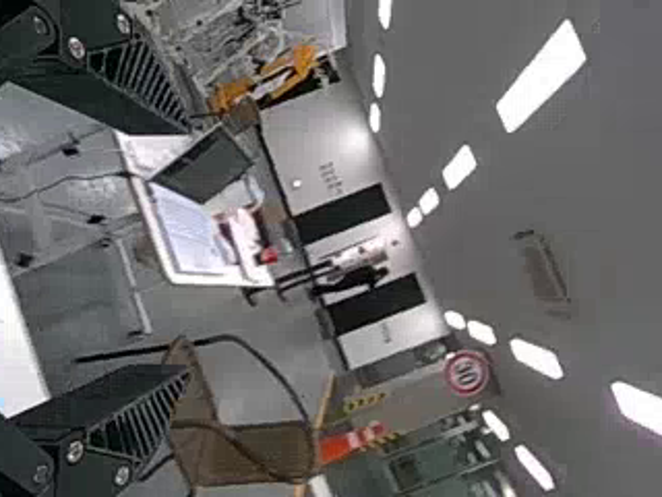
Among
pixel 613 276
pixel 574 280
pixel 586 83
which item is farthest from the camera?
pixel 574 280

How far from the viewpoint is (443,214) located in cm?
688.0

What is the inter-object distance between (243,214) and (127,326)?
798 millimetres

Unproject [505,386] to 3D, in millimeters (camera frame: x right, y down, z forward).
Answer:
(2793, 2200, 7044)

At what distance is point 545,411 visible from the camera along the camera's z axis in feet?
18.264

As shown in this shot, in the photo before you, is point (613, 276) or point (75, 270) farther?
point (613, 276)

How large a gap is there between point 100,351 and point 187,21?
13.386 ft

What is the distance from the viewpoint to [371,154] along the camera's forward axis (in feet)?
31.230

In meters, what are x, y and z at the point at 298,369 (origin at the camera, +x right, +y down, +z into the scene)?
(-0.407, 1.559, 5.812)

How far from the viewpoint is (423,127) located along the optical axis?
6230 millimetres

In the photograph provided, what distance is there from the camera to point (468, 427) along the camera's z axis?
1005.1cm

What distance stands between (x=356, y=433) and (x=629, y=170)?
3441mm

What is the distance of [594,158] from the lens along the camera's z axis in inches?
108.02

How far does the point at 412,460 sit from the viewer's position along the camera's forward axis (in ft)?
31.990

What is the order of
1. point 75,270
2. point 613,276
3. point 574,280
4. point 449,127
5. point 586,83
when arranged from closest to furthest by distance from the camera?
point 75,270, point 586,83, point 613,276, point 574,280, point 449,127

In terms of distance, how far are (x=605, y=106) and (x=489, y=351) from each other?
5.470m

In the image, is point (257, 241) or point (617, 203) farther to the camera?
point (617, 203)

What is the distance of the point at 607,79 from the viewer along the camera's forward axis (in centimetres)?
236.3

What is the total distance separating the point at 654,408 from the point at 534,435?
3823 millimetres

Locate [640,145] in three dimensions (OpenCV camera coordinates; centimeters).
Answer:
(164.8, -54.6, 230.3)

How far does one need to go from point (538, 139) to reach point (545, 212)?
0.651 m

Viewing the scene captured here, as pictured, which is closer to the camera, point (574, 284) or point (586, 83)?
point (586, 83)

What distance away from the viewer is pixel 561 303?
3861 mm
